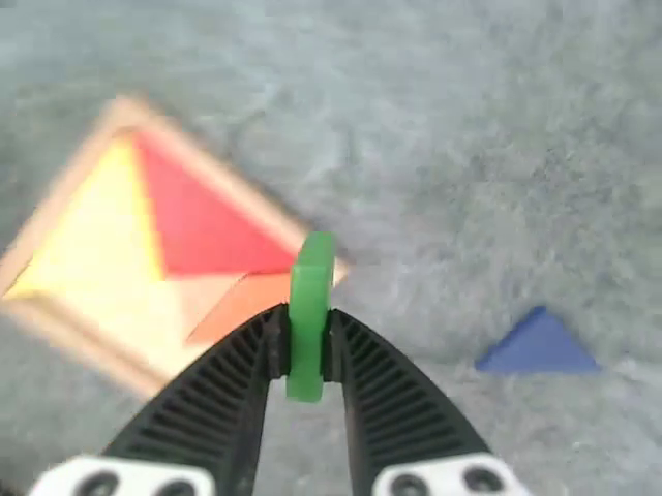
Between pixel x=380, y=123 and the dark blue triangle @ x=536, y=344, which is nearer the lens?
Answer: pixel x=380, y=123
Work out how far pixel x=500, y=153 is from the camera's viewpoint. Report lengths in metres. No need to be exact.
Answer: 0.22m
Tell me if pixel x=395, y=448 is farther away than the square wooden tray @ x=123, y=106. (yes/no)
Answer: no
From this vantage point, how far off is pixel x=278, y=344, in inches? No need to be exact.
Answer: 4in
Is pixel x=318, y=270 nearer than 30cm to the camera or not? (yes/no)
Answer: yes
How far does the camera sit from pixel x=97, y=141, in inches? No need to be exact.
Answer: 8in
